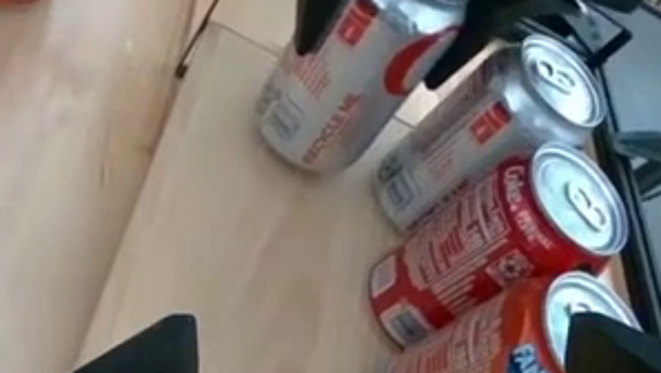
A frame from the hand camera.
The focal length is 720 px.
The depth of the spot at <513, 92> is 340 mm.
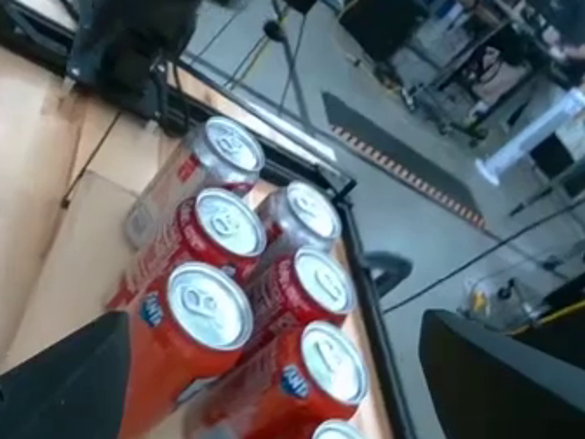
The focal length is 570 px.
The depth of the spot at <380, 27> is 4573 mm.
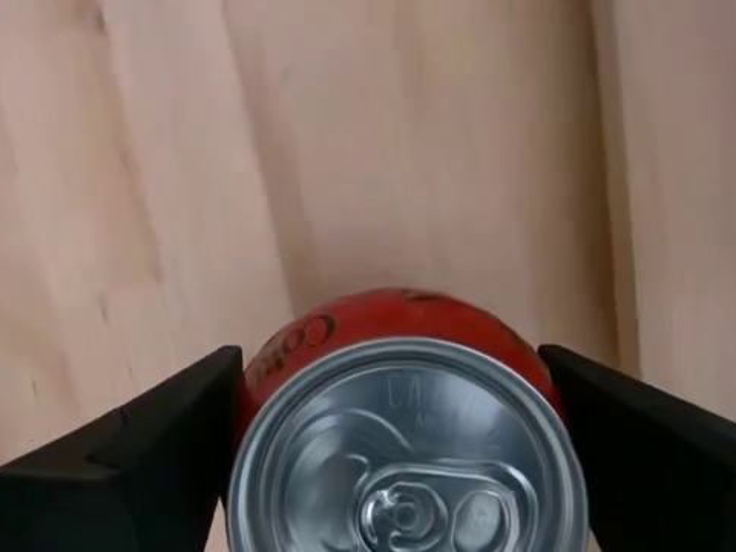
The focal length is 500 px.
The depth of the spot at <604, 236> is 189 mm.
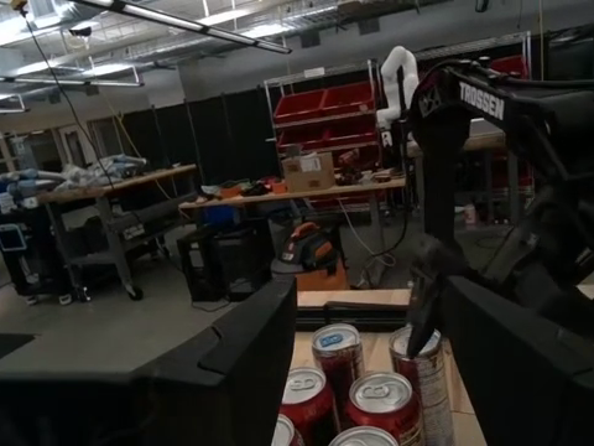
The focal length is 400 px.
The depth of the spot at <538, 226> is 316 mm.
